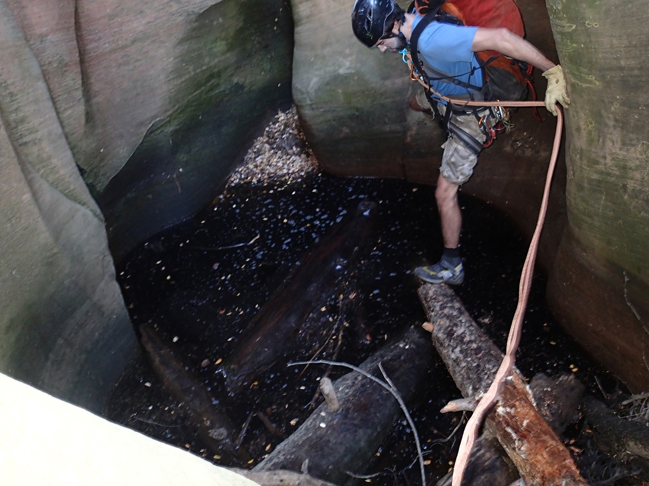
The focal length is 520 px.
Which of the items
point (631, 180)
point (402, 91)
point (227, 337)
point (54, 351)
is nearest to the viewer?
point (631, 180)

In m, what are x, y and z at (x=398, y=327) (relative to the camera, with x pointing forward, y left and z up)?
(3.57, -0.51, -0.58)

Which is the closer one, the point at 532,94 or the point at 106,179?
the point at 532,94

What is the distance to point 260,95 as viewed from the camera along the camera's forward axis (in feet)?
16.8

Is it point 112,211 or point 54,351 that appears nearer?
point 54,351

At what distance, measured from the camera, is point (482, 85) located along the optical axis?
3.07 metres

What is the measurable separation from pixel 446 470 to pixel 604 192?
5.46 feet

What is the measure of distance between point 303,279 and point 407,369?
4.00 feet

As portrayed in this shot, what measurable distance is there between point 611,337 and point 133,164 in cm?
368

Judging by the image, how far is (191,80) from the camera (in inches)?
175

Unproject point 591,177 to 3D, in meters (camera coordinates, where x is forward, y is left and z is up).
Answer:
(2.57, -1.34, 0.33)

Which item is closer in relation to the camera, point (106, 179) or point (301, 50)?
point (106, 179)

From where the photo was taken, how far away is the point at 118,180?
4211mm

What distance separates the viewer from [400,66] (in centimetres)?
449

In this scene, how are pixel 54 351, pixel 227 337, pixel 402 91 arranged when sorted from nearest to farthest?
pixel 54 351 < pixel 227 337 < pixel 402 91

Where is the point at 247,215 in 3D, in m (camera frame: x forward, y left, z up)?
(4.90, 0.72, 0.26)

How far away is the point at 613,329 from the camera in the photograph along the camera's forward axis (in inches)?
113

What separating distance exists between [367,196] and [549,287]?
1.93 meters

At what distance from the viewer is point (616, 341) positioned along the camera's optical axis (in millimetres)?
2870

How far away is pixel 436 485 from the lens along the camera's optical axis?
94.1 inches

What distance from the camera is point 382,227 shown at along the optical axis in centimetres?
440

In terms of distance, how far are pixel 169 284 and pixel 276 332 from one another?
117 cm

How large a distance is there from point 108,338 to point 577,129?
3116mm
